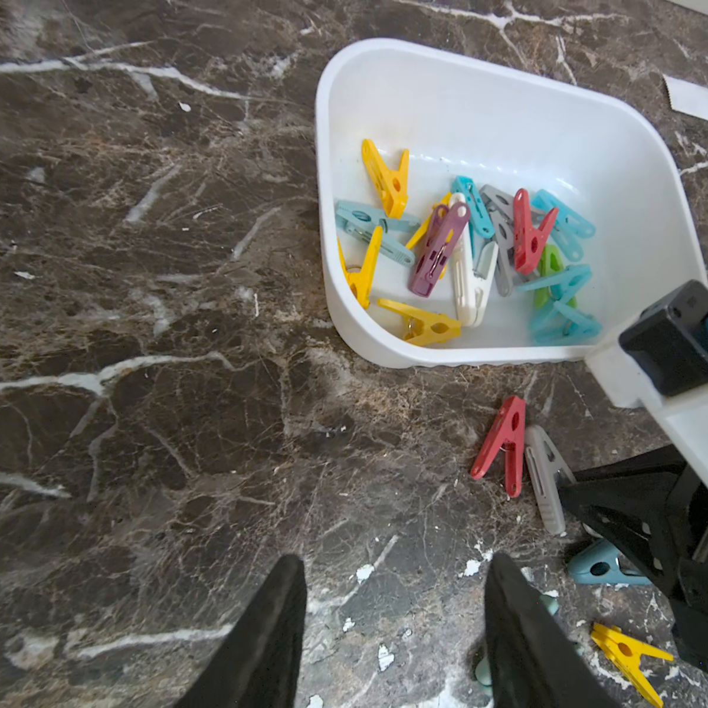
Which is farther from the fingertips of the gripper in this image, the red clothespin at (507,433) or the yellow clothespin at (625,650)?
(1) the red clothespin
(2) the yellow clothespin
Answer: 2
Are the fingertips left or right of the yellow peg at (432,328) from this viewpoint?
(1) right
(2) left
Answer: 2
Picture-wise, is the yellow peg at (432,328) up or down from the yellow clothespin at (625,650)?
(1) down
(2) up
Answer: 2
